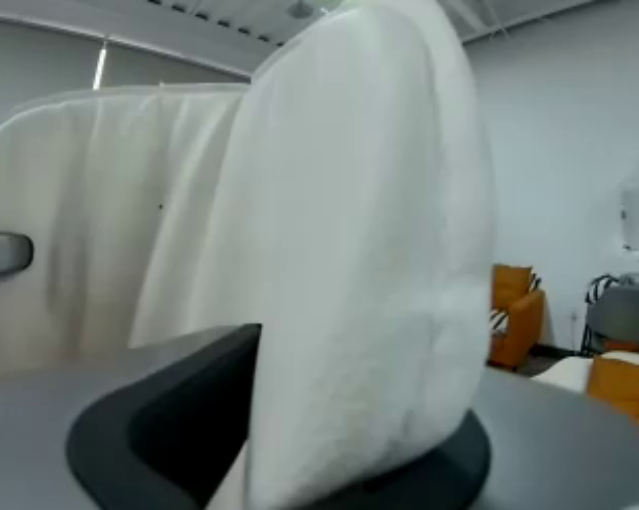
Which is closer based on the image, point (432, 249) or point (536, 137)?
point (432, 249)

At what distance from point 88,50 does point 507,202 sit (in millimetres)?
3938

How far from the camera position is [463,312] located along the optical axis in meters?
0.091

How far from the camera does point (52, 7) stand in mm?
1519

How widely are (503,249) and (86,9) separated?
413.6 cm

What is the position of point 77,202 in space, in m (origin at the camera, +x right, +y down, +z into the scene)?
(-0.176, -0.030, 0.189)

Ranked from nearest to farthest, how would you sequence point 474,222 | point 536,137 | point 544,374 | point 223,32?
point 474,222 < point 544,374 < point 536,137 < point 223,32

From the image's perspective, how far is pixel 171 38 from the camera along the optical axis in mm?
2237

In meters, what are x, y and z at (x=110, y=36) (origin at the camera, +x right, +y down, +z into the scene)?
(-1.846, -1.845, 1.937)

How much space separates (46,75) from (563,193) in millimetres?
4396

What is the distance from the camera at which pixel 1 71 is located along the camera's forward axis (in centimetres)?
157.2

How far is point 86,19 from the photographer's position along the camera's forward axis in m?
1.740

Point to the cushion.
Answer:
(343, 233)

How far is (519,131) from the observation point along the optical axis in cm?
222.6

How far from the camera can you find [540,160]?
2.149 metres

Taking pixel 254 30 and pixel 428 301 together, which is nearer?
pixel 428 301

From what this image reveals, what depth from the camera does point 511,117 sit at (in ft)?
7.371

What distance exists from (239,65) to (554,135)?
2977 mm
